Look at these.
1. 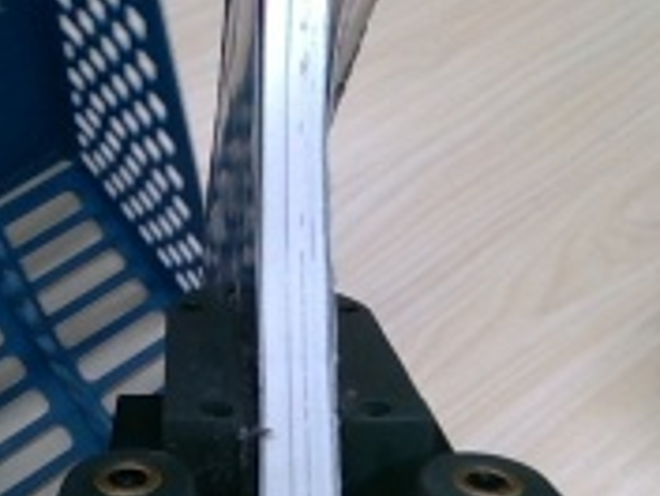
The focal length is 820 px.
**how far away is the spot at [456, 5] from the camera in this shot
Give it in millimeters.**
600 millimeters.

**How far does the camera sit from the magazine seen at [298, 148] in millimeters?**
85 millimeters.

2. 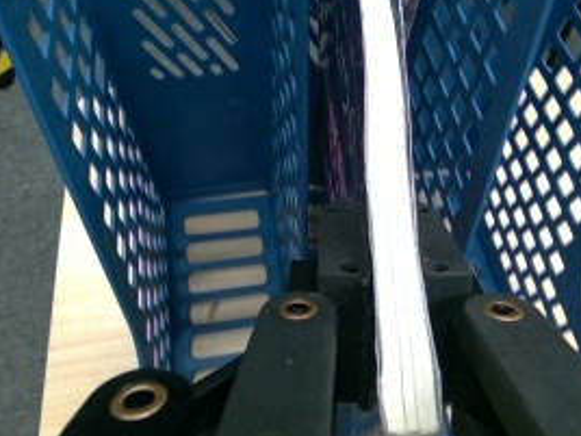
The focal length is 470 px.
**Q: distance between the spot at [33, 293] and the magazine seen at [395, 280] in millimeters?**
1070 millimeters.

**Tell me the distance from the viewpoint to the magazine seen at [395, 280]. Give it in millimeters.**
75 millimeters.

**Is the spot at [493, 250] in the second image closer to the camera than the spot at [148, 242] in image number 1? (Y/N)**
Y.

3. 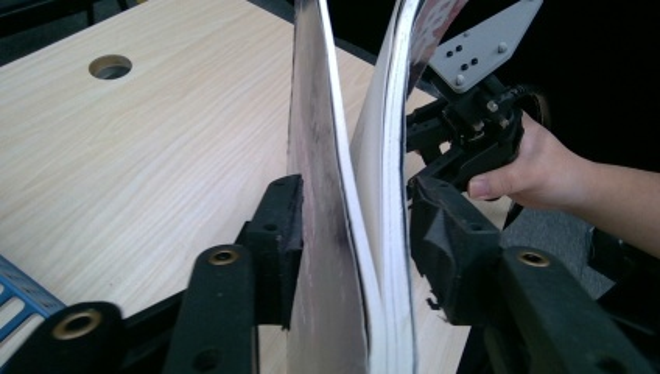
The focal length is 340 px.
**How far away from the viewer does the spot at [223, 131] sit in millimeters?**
399 millimeters.

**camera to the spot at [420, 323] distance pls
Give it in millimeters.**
312 millimeters.

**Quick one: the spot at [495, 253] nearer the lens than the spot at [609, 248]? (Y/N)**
Y.

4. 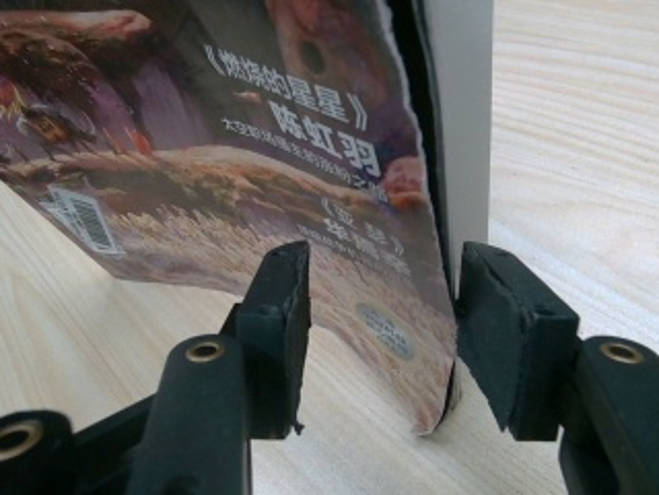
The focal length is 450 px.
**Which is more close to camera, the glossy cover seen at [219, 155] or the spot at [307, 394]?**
The glossy cover seen at [219, 155].

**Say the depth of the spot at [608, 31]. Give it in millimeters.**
250 millimeters.

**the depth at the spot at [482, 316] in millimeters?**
84 millimeters.

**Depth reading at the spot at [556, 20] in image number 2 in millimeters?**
255 millimeters.

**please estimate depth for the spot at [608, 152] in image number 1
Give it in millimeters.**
560 millimeters.

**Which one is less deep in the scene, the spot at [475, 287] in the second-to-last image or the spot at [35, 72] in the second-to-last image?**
The spot at [475, 287] in the second-to-last image.

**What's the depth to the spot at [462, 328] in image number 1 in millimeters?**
485 millimeters.

